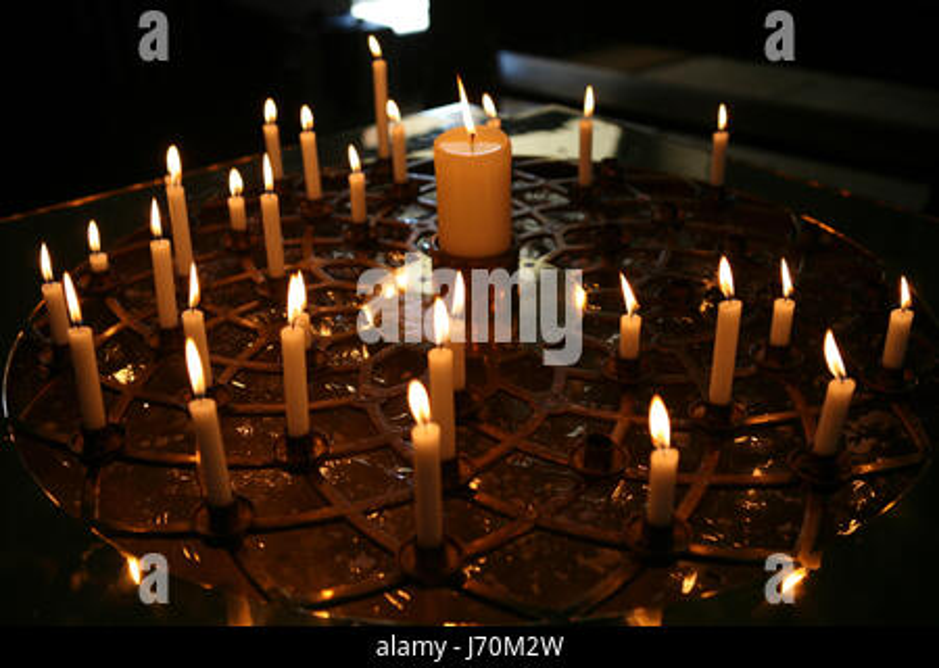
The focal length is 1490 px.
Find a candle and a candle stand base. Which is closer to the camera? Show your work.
Candle: at (472, 188), depth ≈ 108.2 cm
Candle stand base: at (432, 562), depth ≈ 82.7 cm
Depths: 82.7 < 108.2
Closer: candle stand base
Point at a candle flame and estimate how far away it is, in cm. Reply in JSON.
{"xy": [195, 368], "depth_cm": 83.9}
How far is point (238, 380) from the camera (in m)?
1.019
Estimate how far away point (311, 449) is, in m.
0.925
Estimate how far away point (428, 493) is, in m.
0.809
